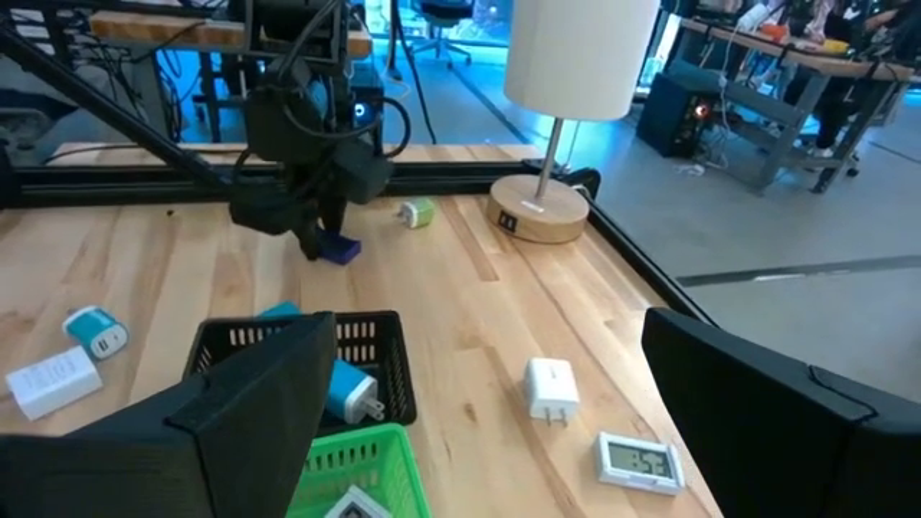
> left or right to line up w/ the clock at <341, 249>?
left
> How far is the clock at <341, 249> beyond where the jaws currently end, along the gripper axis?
40.3 cm
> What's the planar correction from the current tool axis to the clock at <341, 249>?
14.2 cm left / 12.4 cm down
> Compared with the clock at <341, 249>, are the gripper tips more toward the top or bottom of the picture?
bottom
